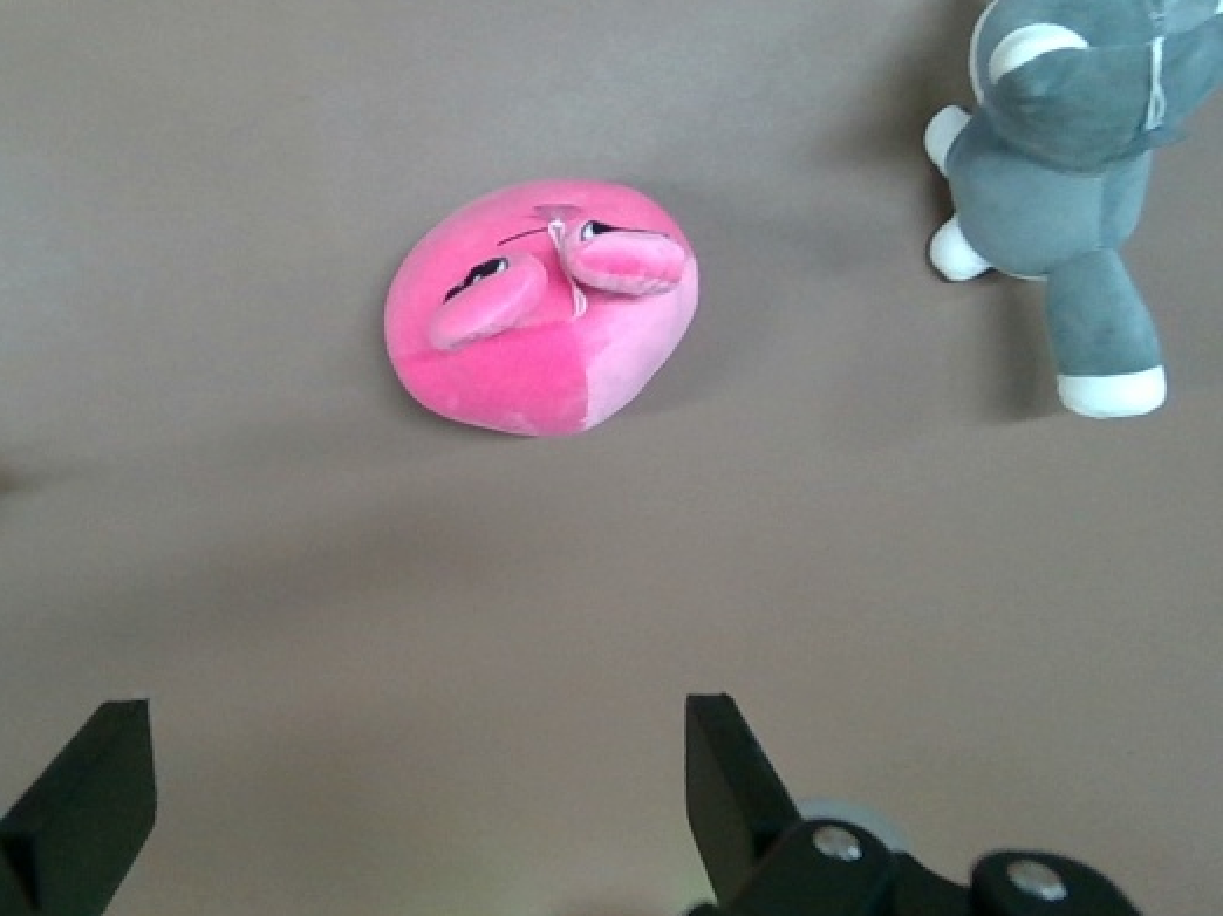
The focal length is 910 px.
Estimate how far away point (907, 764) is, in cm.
65.7
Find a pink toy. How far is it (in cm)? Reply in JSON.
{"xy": [537, 308], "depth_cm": 45.6}
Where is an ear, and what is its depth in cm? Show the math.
Location: (490, 303)
Opposite edges: (431, 341), (542, 267)
Apparent size = sqrt((542 - 431)**2 + (341 - 267)**2) = 133 px
Real size ~ 6.4 cm
Depth = focal length * real size / apparent size = 910 * 6.4 / 133 = 43.8 cm
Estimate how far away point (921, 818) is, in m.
0.664
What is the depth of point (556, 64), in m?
0.589
